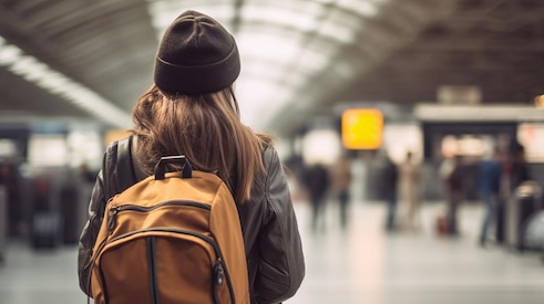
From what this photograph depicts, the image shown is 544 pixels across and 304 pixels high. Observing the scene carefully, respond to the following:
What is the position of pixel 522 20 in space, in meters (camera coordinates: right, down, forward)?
(9.20, -4.84, 28.45)

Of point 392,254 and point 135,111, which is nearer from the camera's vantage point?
point 135,111

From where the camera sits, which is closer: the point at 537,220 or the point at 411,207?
the point at 537,220

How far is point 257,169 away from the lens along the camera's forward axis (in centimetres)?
201

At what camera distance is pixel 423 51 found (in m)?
34.8

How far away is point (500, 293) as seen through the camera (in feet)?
25.2

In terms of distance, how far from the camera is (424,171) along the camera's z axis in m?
29.5

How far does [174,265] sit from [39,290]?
673 centimetres

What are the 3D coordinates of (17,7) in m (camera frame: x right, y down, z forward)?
(-7.99, -4.55, 24.13)

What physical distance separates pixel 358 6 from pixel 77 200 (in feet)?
62.5

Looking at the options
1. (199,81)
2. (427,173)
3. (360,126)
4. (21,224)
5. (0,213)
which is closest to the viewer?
(199,81)

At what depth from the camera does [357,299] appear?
7.35 metres

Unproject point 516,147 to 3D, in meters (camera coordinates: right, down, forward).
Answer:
(4.00, -0.07, 12.61)

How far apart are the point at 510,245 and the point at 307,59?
32508mm

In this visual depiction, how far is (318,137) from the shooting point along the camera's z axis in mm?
28339

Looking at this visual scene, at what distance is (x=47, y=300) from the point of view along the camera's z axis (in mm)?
7295

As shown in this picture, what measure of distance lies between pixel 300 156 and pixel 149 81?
19.3 meters

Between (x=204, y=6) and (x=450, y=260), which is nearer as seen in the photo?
(x=450, y=260)

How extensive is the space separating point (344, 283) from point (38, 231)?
6218mm

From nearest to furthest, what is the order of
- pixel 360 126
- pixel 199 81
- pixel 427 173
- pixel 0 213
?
pixel 199 81 < pixel 0 213 < pixel 360 126 < pixel 427 173

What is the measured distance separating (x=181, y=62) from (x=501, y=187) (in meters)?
12.0

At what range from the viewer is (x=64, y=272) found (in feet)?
31.3

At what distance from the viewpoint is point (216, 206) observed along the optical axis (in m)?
1.79
